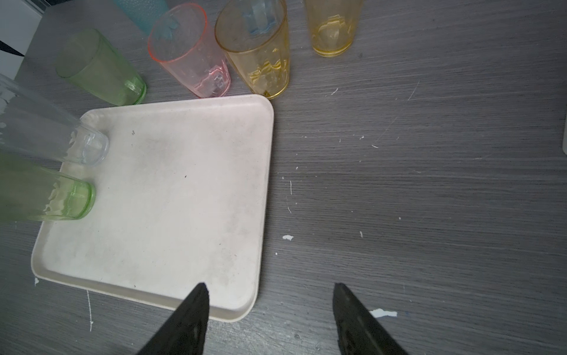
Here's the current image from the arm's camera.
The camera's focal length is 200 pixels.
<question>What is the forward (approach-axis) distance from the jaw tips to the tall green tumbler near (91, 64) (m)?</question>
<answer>0.248m along the approach axis.</answer>
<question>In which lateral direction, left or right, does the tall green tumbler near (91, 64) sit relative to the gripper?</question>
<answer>I'm going with left.</answer>
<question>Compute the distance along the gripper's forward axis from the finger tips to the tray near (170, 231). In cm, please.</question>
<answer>15.2cm ahead.</answer>
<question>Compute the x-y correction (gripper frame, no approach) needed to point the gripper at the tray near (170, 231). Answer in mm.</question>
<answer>It's 147mm left and 95mm down in the gripper's frame.</answer>
